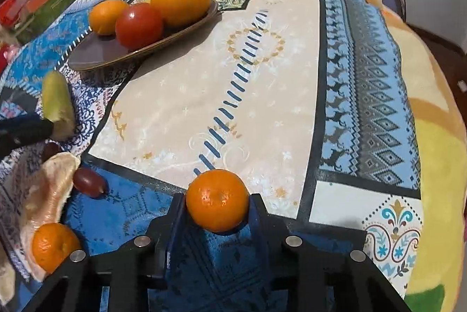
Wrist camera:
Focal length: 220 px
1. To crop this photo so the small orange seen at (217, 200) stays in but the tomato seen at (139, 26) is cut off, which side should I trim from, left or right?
left
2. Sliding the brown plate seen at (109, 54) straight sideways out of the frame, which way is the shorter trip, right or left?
left
